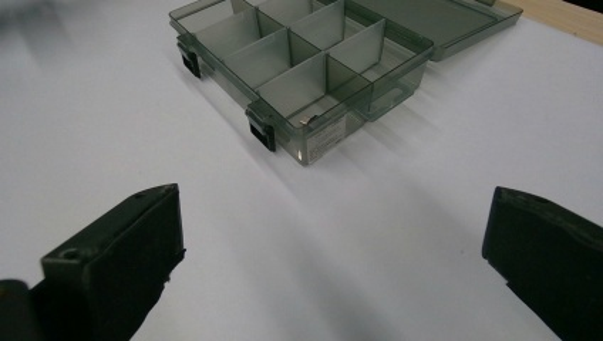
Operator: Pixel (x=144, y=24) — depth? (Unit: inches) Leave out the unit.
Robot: 14.1
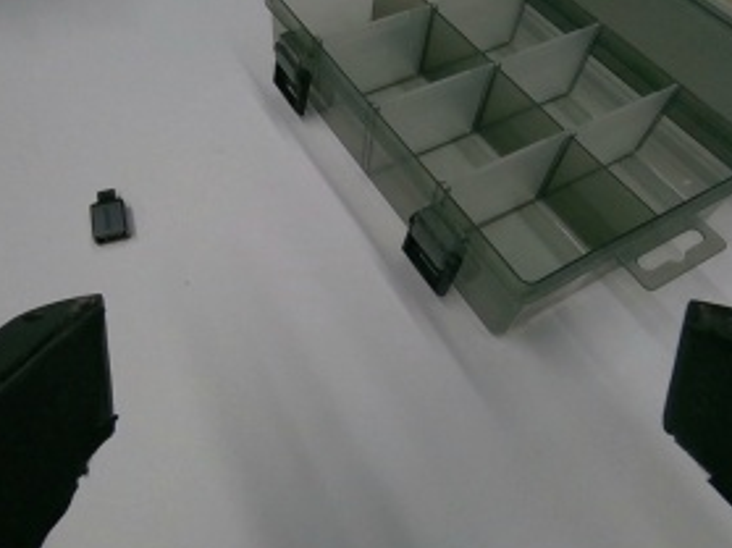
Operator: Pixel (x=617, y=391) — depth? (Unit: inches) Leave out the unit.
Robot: 8.6
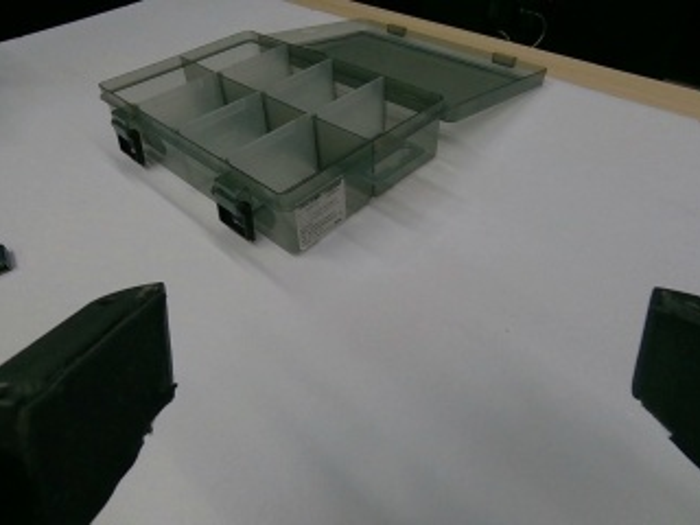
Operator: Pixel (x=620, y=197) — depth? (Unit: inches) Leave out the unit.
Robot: 10.7
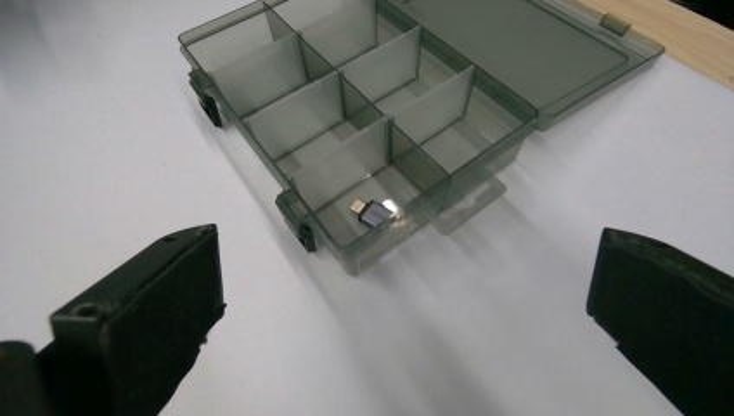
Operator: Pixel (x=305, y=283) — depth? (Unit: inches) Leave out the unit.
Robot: 8.0
